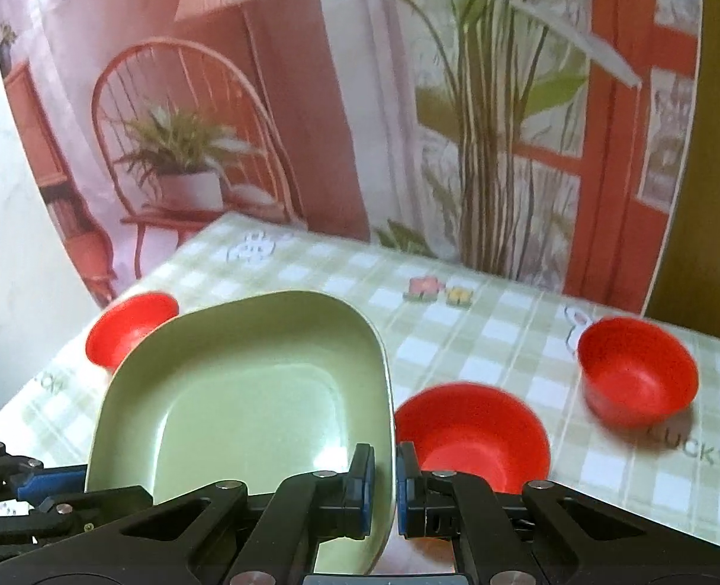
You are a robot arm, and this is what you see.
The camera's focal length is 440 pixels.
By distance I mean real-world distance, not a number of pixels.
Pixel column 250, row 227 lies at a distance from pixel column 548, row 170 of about 44.8 cm.
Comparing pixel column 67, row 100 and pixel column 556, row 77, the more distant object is pixel column 67, row 100.
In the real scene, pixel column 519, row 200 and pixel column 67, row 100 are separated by 80.8 cm, point to point.
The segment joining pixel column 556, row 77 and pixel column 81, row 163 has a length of 86.5 cm.
